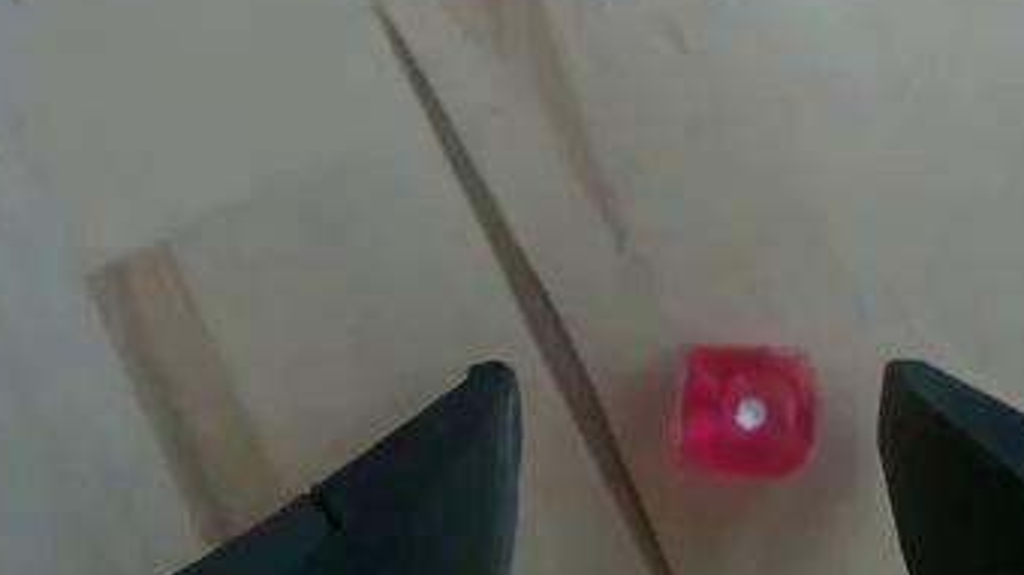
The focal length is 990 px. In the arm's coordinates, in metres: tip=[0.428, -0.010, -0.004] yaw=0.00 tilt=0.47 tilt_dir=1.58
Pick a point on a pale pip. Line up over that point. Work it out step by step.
Pale pip: pixel (745, 416)
Where the gripper would land: (726, 419)
Error right in the picture ≈ 0.002 m
Error up in the picture ≈ 0.001 m
Picture right, in the arm's axes = (cos(yaw), sin(yaw)) = (cos(0.00), sin(0.00)) = (1.000, 0.000)
Picture up, in the arm's axes = (-sin(yaw), cos(yaw)) = (0.000, 1.000)
Move = error right × picture right + error up × picture up = 0.002 × (1.000, 0.000) + 0.001 × (0.000, 1.000) = (0.002, 0.001) m
Target = tip + move = (0.428, -0.010) + (0.002, 0.001) = (0.430, -0.009) m
Length of the move = √(0.002² + 0.001²) = 0.002 m
Lined up to begin with (within 0.02 m)? 0.002 < 0.02, so yes
